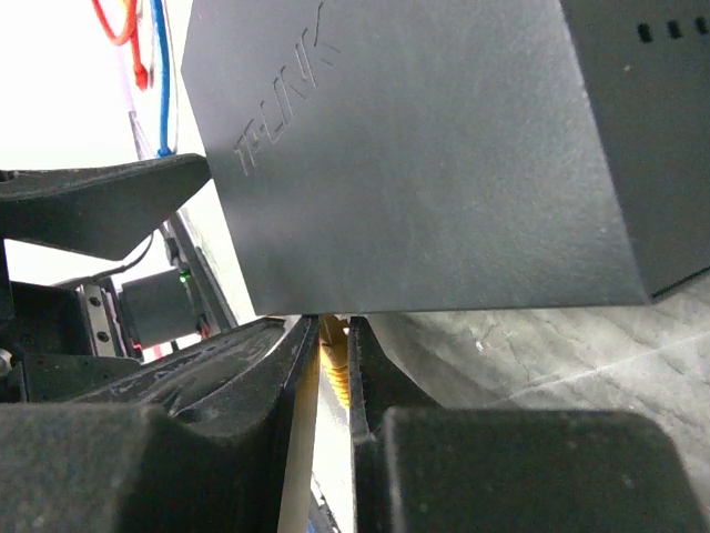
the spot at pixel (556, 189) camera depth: 51 mm
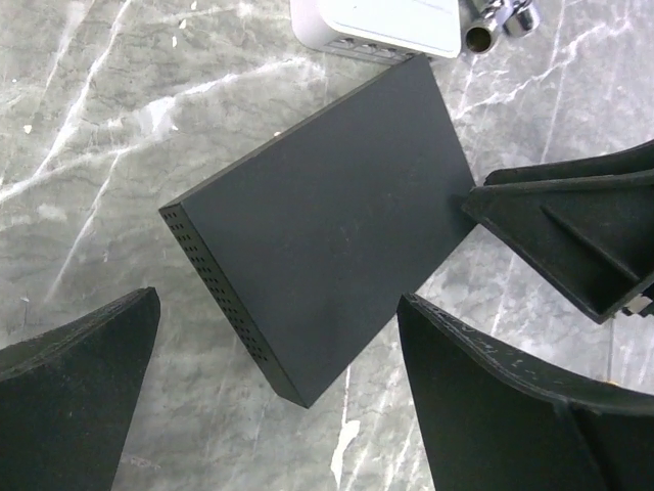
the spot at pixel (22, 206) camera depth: 140 mm
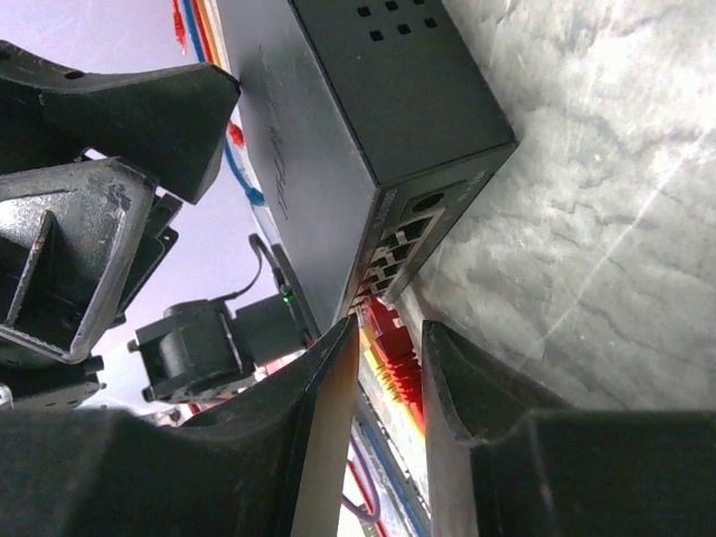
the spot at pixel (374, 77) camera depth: 75 mm
